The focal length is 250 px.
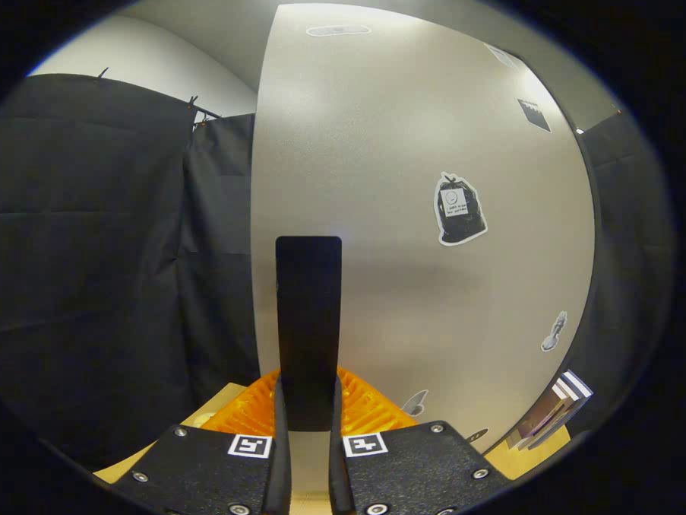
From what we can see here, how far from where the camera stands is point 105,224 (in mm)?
581

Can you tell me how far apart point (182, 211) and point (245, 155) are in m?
0.42

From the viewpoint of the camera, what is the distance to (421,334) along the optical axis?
0.18 m

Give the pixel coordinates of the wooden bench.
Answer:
(215, 408)

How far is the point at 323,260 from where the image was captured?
12.8cm

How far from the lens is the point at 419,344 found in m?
0.18

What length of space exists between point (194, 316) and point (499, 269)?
3.353ft

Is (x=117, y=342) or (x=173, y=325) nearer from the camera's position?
(x=117, y=342)

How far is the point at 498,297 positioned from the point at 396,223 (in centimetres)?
11.7

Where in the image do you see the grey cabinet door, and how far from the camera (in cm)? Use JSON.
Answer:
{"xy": [397, 164], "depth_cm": 17.5}

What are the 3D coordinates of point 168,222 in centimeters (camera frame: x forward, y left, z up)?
(84.0, 71.6, 17.6)

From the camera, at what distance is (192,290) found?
2.801 feet

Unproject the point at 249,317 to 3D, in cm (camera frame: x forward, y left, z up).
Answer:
(84.4, 34.0, -25.4)

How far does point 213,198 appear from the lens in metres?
0.90

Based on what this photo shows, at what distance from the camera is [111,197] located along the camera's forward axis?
1.961ft

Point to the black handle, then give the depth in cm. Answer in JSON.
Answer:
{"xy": [308, 324], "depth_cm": 12.7}

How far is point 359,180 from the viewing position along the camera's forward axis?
0.17 m

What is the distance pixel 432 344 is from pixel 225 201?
3.229ft

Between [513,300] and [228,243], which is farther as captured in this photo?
[228,243]

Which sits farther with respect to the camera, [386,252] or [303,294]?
[386,252]
